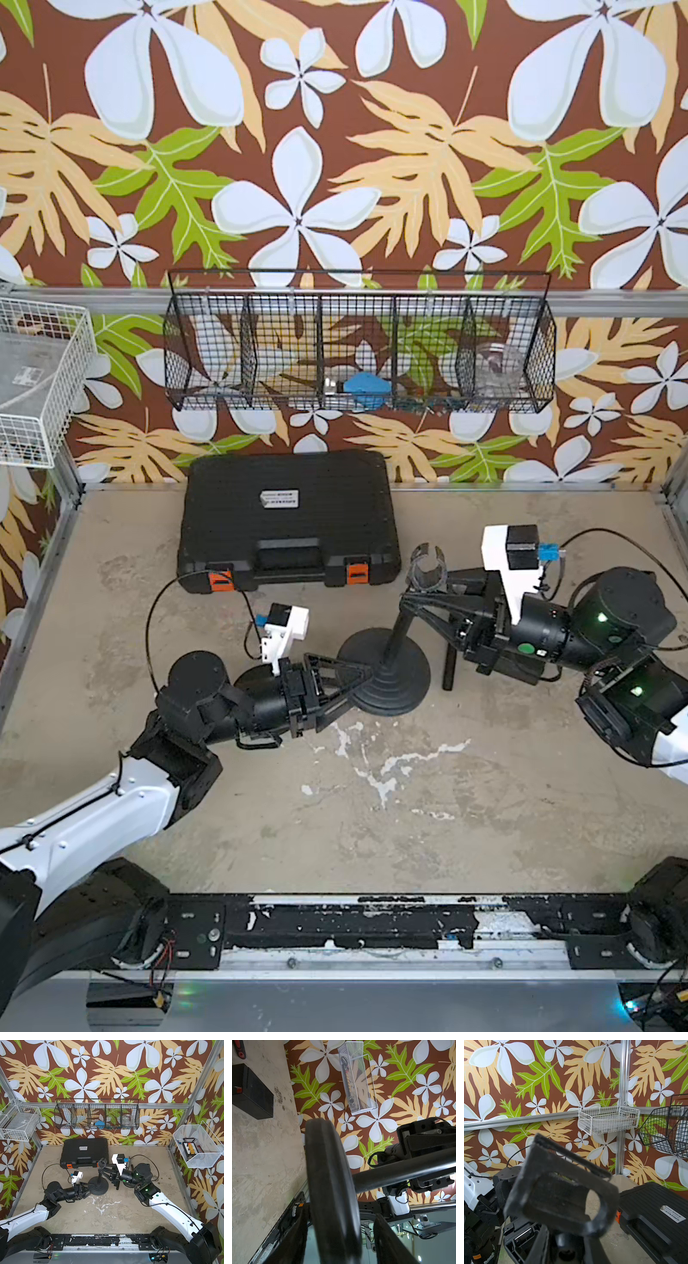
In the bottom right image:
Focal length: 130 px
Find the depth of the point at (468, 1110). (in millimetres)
511 millimetres
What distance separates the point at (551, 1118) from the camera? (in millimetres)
630 millimetres
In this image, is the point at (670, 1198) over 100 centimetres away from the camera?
no
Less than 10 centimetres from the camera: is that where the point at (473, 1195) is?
no
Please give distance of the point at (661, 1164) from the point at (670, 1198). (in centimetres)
15.2 centimetres
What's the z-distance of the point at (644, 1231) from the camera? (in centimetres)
45.3 centimetres
